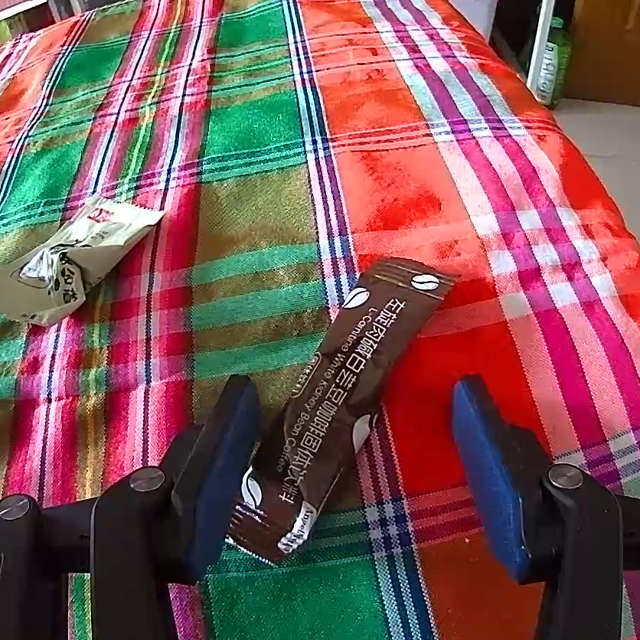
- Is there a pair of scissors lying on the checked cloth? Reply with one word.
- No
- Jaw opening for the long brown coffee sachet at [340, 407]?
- Approximately 0.021 m
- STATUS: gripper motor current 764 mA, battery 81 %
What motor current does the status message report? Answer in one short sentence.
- The gripper motor current is 764 mA.
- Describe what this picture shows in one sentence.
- A gripper with two blue-padded fingers is poised over a colourful plaid cloth on which a brown coffee sachet and a crumpled pale packet are lying.
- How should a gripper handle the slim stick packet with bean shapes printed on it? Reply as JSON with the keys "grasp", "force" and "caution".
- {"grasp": "close across the narrow width near the middle", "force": "gentle", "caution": "avoid squeezing hard or tearing the sealed ends"}
